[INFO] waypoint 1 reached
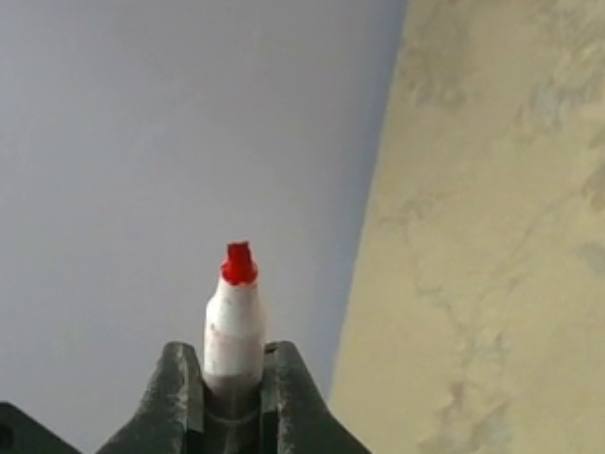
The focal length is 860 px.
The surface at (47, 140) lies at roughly 667 mm from the camera.
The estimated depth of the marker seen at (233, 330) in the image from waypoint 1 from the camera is 114 mm.
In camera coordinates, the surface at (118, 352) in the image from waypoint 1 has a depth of 683 mm.
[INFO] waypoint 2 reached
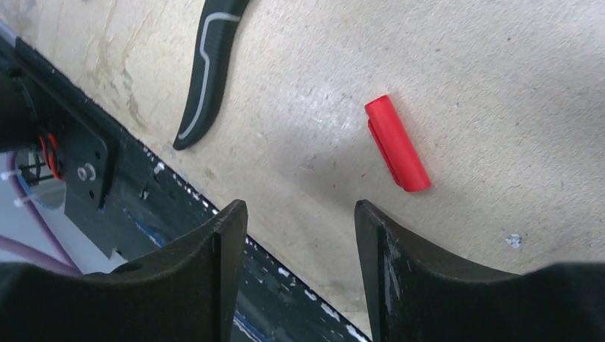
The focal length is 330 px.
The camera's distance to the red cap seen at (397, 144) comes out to 134 mm.
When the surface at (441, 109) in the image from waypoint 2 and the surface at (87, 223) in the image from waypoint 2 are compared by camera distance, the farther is the surface at (87, 223) in the image from waypoint 2.
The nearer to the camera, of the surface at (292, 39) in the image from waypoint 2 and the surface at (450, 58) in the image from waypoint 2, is the surface at (450, 58) in the image from waypoint 2.
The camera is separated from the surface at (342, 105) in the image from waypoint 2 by 149 mm.
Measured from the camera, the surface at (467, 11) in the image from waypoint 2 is 116 mm away.
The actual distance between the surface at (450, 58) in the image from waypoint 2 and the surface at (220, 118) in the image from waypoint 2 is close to 121 mm.
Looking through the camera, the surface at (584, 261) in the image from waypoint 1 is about 492 mm away.
